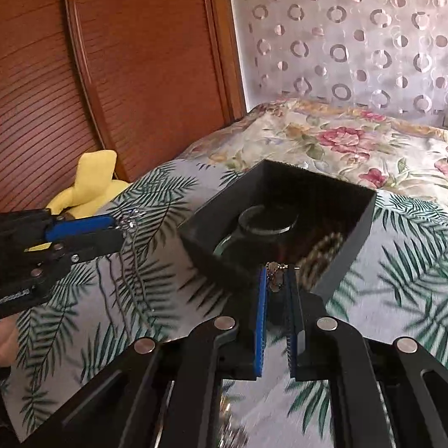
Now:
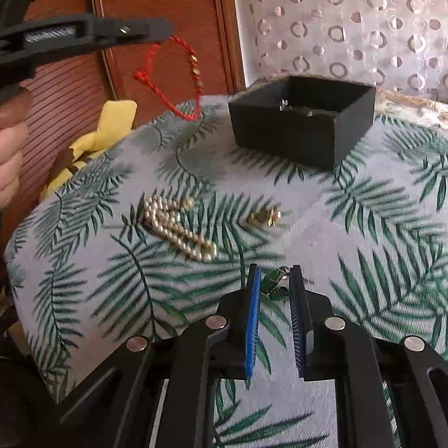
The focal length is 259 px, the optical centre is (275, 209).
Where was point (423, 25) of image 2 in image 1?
[430, 42]
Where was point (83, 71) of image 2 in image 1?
[65, 110]
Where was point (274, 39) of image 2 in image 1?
[275, 59]
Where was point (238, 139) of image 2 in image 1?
[195, 266]
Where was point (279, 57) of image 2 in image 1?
[280, 79]
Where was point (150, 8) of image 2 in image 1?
[135, 37]
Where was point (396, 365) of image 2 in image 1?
on the gripper
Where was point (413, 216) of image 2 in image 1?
hidden
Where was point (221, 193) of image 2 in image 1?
hidden
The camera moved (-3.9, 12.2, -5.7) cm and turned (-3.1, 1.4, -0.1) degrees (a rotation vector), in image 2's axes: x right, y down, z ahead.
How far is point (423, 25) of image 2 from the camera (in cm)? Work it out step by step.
In image 1: (430, 42)
Lens distortion: too large to triangulate
Depth by eye ≈ 129.2 cm
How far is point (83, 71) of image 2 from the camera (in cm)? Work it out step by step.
In image 1: (65, 110)
Lens distortion: too large to triangulate
Depth by eye ≈ 61.5 cm
